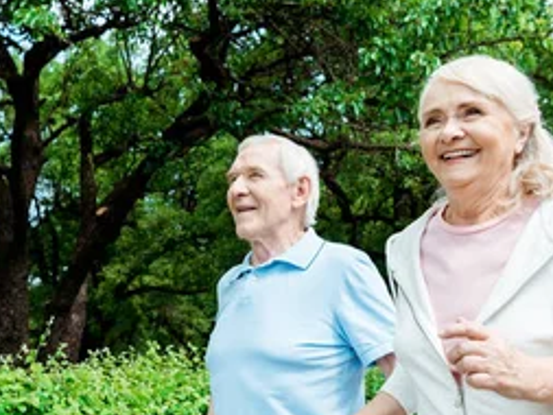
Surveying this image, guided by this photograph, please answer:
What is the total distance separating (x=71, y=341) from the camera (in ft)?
58.2

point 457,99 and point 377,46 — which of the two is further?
point 377,46

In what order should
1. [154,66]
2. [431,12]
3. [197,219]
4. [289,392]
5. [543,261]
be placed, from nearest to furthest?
[543,261] → [289,392] → [431,12] → [154,66] → [197,219]

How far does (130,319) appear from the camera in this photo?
25.4 metres

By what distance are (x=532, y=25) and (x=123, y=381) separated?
833cm

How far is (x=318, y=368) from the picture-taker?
2.81m

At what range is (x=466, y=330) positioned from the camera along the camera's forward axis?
1.88 m

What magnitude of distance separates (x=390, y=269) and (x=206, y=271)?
2044cm

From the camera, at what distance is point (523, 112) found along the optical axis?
2243 mm

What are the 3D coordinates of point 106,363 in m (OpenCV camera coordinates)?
(-0.93, 0.86, 5.59)

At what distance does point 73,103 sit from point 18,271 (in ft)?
17.2

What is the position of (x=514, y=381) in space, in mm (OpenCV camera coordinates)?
(420, 307, 1833)

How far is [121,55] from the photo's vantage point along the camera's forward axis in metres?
19.5

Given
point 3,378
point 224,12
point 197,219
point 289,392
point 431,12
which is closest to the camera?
point 289,392

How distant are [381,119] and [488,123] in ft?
37.0

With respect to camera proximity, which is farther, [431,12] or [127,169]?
[127,169]

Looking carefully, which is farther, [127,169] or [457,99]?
[127,169]

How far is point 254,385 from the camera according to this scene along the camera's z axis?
283 cm

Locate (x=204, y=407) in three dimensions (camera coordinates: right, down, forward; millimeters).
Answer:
(-370, 1023, 5233)

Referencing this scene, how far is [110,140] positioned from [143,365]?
1446cm

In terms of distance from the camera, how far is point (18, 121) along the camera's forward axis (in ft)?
53.6

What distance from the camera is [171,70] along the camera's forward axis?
1869 centimetres

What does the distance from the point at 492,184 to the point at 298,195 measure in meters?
0.99
